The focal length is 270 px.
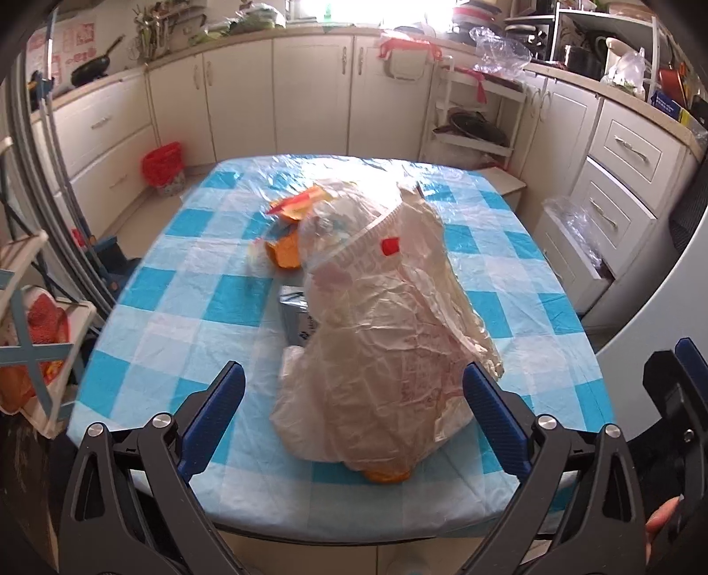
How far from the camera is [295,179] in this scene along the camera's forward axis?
0.384m

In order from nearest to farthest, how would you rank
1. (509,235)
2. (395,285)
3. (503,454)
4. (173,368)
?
(503,454) < (395,285) < (173,368) < (509,235)

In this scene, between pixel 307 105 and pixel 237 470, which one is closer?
pixel 237 470

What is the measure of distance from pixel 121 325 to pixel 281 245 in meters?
0.184

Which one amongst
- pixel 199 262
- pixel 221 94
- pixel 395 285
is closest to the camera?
pixel 395 285

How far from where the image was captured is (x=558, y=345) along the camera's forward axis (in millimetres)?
204

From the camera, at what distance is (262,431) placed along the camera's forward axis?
15.5 cm

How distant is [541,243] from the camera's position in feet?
2.378

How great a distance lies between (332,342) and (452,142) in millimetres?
1140

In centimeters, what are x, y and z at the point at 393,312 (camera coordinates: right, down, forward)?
(1.9, 1.1, 12.3)

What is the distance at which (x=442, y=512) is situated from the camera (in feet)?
0.391

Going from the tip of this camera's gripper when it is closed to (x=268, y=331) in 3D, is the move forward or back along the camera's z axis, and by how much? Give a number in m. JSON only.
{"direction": "forward", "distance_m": 0.080}

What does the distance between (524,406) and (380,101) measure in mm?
1332

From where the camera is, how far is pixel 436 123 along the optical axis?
102.8cm

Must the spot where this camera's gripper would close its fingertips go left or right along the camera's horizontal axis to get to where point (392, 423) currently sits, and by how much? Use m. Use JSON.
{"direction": "right", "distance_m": 0.020}

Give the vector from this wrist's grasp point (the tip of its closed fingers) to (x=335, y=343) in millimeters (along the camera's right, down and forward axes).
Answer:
(-7, -11, -17)

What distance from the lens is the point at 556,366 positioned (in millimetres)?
188

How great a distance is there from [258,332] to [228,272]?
81 millimetres

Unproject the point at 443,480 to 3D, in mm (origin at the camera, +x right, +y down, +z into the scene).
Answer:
(58, 122, 135)

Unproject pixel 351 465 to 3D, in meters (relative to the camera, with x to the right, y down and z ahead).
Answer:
(-0.001, 0.093, 0.121)

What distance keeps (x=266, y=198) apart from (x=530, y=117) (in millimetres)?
1109

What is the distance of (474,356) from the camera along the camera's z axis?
0.143m

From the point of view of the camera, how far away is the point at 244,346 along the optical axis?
0.652 feet

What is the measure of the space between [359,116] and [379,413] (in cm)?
132.5

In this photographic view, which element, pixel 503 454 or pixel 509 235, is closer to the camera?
pixel 503 454

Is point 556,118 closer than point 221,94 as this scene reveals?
Yes

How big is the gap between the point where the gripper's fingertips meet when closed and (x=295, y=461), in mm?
82
